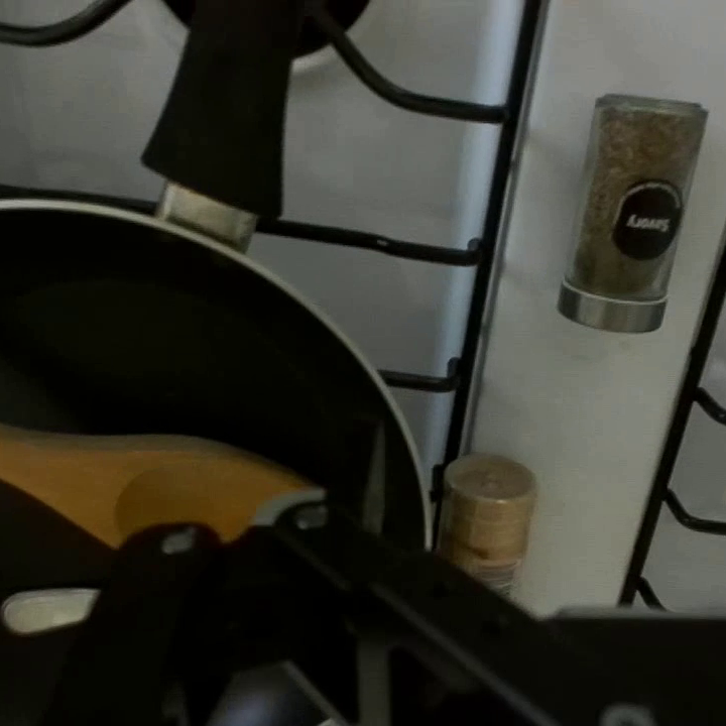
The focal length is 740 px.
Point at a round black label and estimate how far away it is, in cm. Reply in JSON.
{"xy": [646, 228], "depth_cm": 29.1}
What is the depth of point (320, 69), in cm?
32.6
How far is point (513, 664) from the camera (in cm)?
7.8
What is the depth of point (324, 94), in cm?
33.0
